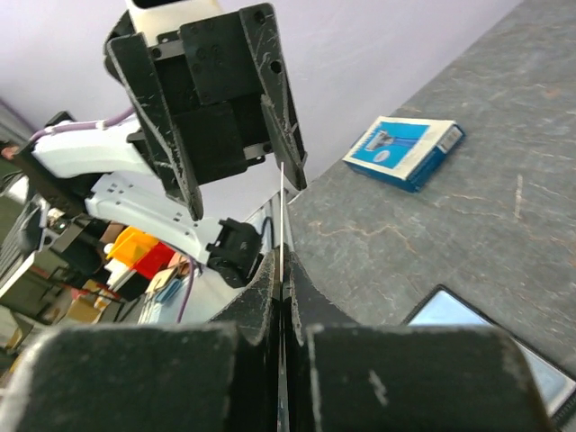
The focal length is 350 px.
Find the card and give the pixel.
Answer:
(282, 211)

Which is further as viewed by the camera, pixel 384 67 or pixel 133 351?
pixel 384 67

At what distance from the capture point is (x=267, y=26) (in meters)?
0.214

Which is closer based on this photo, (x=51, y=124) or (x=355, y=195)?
(x=51, y=124)

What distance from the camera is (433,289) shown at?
15.51 inches

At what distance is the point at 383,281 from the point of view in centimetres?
45.7

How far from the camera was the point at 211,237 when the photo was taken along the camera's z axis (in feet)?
1.743

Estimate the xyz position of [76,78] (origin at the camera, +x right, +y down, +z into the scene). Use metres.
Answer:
(-0.417, -0.274, 0.691)

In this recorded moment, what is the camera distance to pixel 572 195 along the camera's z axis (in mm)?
348

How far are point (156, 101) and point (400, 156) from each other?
42.7 cm

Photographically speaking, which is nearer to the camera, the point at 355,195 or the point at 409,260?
the point at 409,260

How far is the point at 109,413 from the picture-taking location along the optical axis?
29mm

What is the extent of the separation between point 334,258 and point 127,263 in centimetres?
82.4

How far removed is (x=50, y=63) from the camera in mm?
672

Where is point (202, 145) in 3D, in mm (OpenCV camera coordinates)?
(-58, -50, 243)

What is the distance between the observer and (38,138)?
0.447 m

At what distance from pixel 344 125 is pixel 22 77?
2.152ft

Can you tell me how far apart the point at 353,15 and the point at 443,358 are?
0.767 meters
